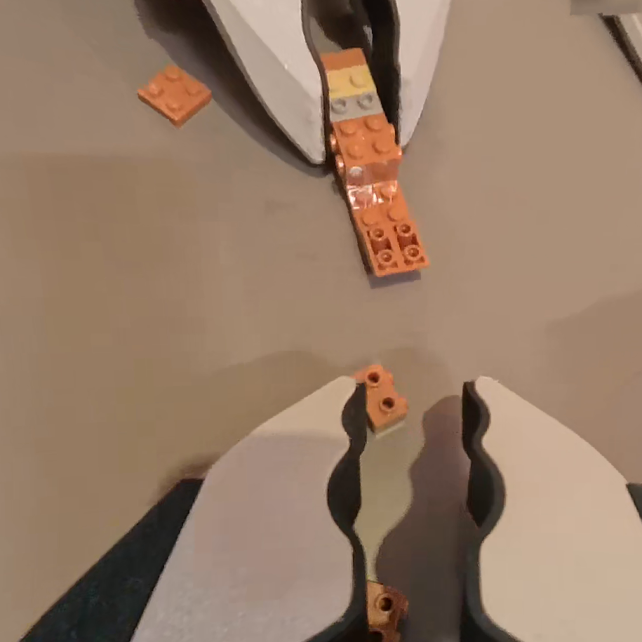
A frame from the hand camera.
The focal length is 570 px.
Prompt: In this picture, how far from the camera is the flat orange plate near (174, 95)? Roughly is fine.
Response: It's about 0.20 m away.

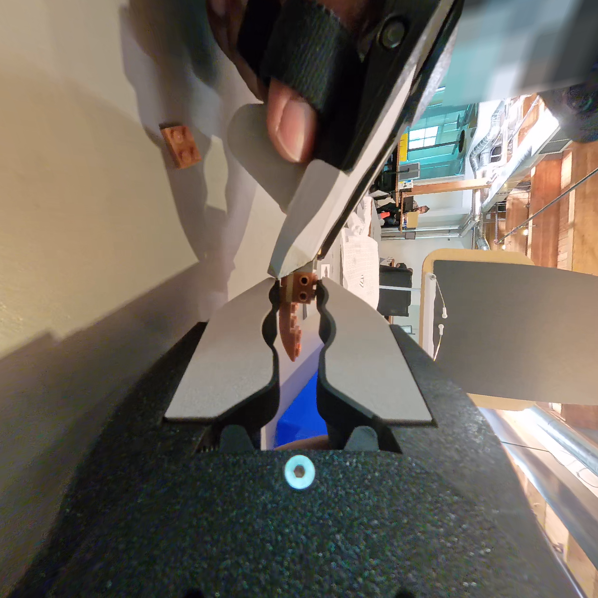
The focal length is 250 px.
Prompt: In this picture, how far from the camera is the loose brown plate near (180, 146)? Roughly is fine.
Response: It's about 0.12 m away.

